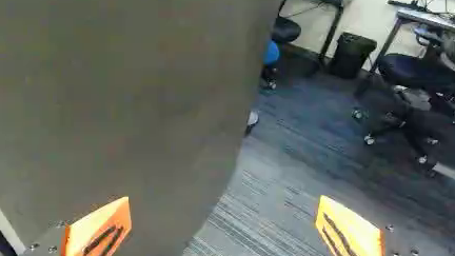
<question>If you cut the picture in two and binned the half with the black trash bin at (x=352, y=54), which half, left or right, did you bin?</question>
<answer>right</answer>
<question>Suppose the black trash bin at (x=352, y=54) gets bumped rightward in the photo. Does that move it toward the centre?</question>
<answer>no</answer>
